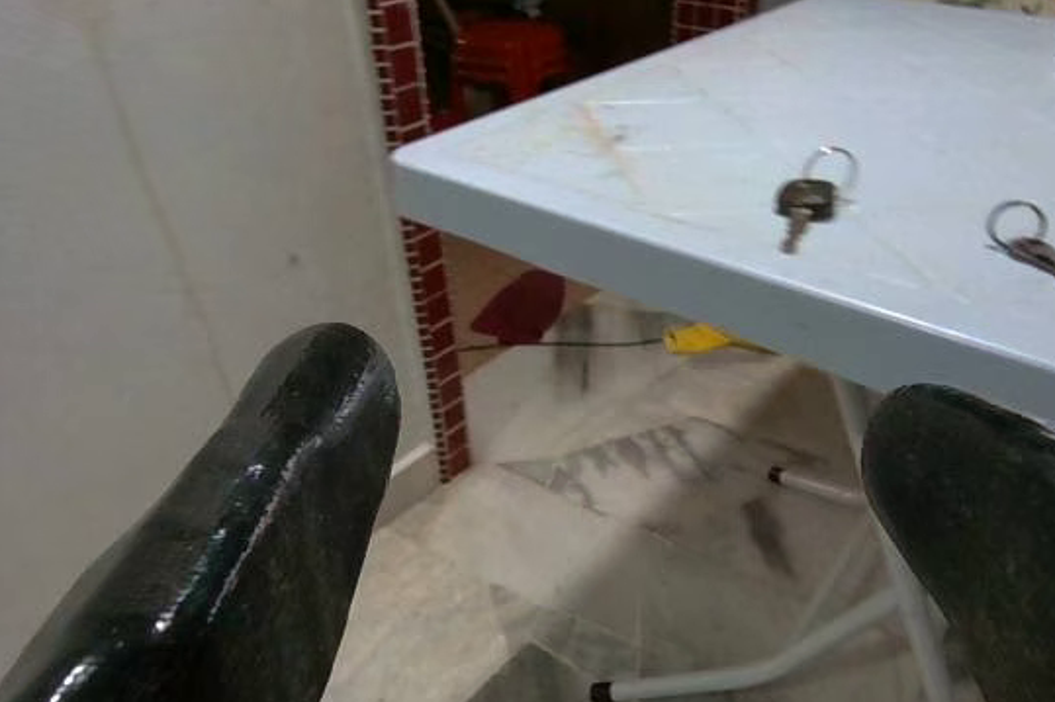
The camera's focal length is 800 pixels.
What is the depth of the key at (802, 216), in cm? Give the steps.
True size ≈ 2.8 cm
Opposite edges: (781, 216), (832, 216)
Size in the image = 832 - 781 = 51 px
Distance from the camera = focal length · true size / size in the image = 800 · 2.8 / 51 = 43.9 cm
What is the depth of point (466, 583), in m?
1.118
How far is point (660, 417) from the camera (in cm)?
142.2
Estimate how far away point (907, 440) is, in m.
0.098
